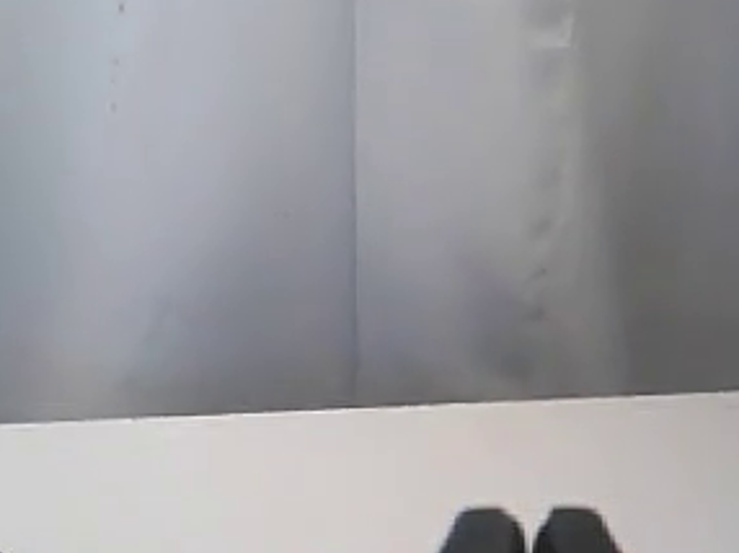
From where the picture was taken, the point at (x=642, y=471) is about 0.644 metres away.
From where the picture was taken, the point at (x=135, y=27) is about 0.837 metres away.
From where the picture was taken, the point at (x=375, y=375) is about 0.903 metres away.
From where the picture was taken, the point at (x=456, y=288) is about 0.872 metres away.
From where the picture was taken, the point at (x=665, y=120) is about 0.838 metres away.
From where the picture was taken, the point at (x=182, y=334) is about 0.899 metres away.
